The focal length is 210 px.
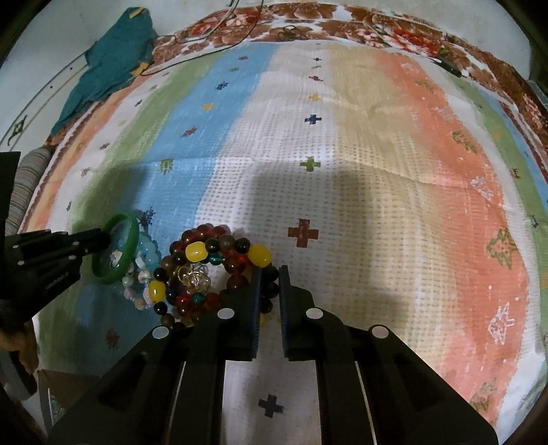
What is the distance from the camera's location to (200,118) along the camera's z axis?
8.87 inches

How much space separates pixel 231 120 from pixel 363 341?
0.229 meters

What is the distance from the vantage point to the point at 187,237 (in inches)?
5.56

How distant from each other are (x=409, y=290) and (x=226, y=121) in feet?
0.758

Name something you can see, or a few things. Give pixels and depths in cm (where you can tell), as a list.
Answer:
- striped patterned cloth (377, 171): 15.0 cm
- thin dark cord (239, 42)

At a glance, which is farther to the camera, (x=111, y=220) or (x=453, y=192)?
(x=111, y=220)

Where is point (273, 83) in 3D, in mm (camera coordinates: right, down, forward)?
(0, -190, 241)

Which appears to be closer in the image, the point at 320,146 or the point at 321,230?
the point at 321,230

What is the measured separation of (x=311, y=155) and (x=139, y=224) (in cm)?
16.5

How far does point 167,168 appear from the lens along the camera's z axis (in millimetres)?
191

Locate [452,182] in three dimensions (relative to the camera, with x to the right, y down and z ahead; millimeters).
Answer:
(162, -37, 137)

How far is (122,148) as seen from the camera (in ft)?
0.764

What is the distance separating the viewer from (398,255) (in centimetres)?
12.0

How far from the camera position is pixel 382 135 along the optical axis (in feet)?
0.562

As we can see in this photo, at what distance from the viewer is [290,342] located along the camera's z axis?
0.213ft

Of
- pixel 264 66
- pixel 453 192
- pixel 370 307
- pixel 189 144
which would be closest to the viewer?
pixel 370 307

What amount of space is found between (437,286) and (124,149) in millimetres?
374

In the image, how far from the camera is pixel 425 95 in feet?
0.683
